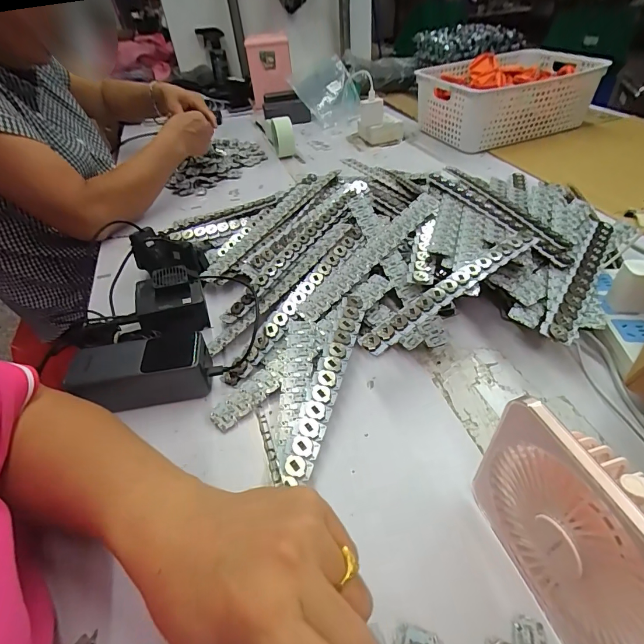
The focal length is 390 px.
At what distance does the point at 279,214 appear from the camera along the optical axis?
610 mm

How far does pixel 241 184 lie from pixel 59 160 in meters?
0.325

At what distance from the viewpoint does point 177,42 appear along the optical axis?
179.7 cm

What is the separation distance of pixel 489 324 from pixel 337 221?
24.9 cm

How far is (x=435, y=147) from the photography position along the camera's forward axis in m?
0.880

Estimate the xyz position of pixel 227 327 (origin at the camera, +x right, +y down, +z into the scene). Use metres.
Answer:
(-0.115, 0.007, 0.473)

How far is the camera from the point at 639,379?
333 mm

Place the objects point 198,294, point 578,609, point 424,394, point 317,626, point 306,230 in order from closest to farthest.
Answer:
point 317,626 → point 578,609 → point 424,394 → point 198,294 → point 306,230

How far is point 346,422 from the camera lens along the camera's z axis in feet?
1.230

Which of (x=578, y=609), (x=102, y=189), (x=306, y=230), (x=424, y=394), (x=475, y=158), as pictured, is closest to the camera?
(x=578, y=609)

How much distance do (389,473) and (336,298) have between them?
207 millimetres

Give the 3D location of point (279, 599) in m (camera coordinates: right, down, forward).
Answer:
(-0.016, 0.105, 0.146)

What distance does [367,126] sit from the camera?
927 millimetres

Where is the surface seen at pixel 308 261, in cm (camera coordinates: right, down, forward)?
(-1.8, -7.9, 51.1)

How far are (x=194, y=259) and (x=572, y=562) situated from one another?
19.17 inches

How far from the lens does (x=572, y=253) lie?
0.458 m

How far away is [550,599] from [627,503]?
11.7 cm

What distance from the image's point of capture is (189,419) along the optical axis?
39.2 centimetres

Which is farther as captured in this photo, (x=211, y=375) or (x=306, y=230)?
(x=306, y=230)

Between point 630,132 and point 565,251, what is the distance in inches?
24.18

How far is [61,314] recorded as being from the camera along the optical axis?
781mm

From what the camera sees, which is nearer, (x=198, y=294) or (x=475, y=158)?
(x=198, y=294)

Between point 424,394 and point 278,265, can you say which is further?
point 278,265
